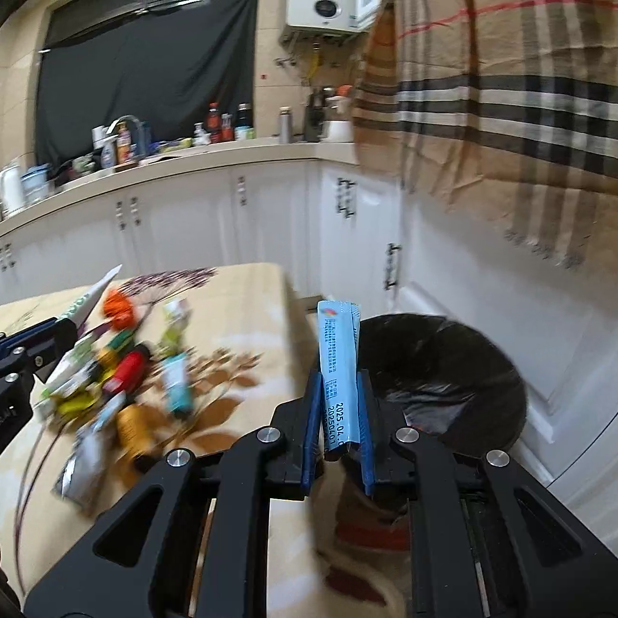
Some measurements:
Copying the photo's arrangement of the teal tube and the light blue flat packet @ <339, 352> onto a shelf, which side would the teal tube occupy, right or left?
left
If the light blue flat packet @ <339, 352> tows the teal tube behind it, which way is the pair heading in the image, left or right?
right
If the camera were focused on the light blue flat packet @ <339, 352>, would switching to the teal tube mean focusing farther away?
yes
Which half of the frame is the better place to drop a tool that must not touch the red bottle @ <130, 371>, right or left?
right
